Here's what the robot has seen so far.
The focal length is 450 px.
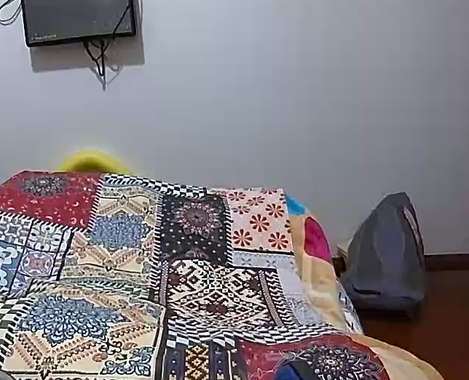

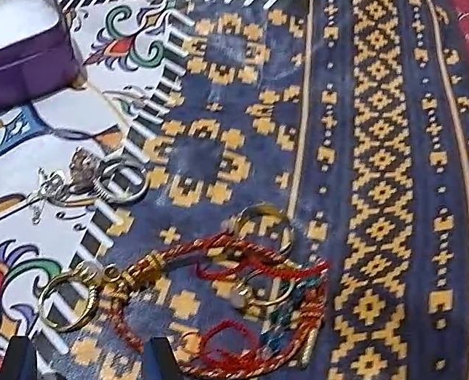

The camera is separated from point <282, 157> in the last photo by 0.2 m.
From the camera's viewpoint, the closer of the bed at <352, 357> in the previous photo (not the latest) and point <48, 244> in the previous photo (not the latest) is the bed at <352, 357> in the previous photo (not the latest).
